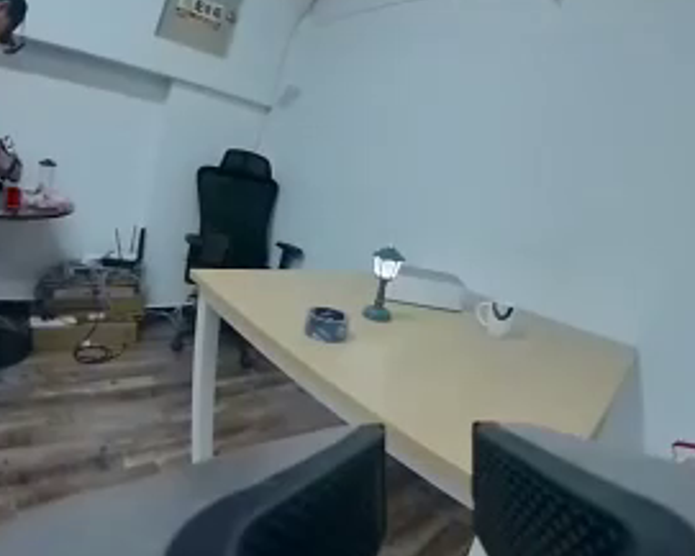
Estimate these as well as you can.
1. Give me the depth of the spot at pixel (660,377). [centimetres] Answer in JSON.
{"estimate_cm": 99.9}
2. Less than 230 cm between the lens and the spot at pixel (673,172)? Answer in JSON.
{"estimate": true}
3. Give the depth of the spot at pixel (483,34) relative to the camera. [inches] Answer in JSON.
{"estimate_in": 55.7}
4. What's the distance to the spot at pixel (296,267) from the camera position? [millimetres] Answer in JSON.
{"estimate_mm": 2401}
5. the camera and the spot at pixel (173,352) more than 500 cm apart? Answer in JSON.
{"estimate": false}
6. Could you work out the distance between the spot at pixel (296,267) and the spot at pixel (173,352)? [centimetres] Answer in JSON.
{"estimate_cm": 85.4}
